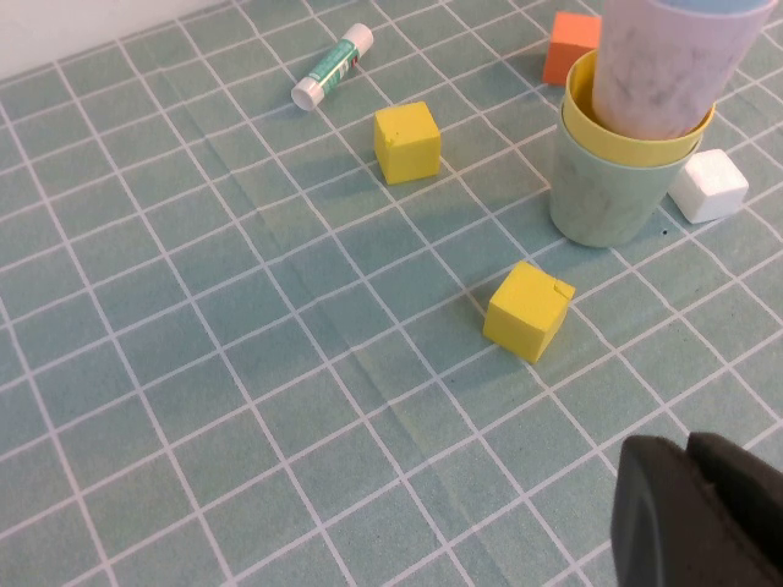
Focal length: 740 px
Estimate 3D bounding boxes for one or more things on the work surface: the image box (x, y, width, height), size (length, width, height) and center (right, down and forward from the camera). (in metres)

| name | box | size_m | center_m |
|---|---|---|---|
| yellow cube | [483, 262, 92, 101] | [0.038, 0.038, 0.036] | [0.076, 0.013, 0.416] |
| green cup | [549, 110, 150, 137] | [0.070, 0.029, 0.080] | [0.121, -0.051, 0.433] |
| yellow cube | [374, 102, 66, 83] | [0.039, 0.034, 0.038] | [0.009, -0.094, 0.487] |

